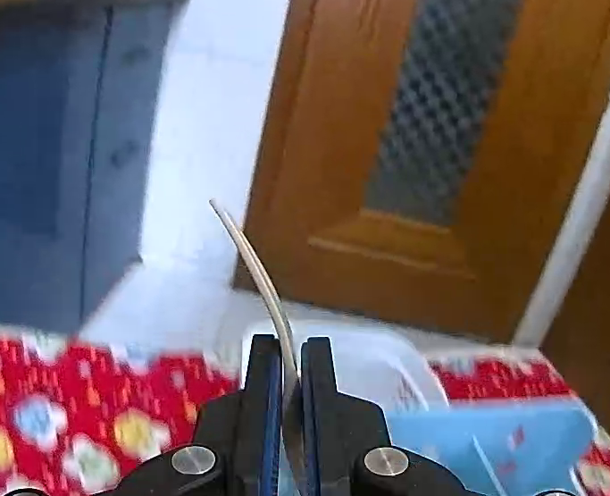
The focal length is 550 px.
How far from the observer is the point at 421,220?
4.860 ft

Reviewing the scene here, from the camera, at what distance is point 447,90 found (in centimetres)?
132.2

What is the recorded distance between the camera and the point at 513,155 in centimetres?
137.6

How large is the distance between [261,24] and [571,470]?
1256mm

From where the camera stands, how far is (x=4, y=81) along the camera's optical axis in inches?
25.61

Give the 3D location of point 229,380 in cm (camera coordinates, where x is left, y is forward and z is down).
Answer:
(6.0, 43.2, 10.7)

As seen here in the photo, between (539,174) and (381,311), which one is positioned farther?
(381,311)

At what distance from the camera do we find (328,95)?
133.8cm

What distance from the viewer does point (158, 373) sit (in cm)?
41.9

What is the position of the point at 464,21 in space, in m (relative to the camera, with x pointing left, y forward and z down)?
(-0.398, 1.242, -0.552)

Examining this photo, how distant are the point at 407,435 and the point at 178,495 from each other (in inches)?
8.35

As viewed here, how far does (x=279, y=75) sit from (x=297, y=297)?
629 mm

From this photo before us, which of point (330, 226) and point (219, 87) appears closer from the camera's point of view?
point (219, 87)

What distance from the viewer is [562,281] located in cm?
149.4

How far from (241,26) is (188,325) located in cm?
78.0

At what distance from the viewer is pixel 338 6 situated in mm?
1238

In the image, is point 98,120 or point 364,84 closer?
point 98,120
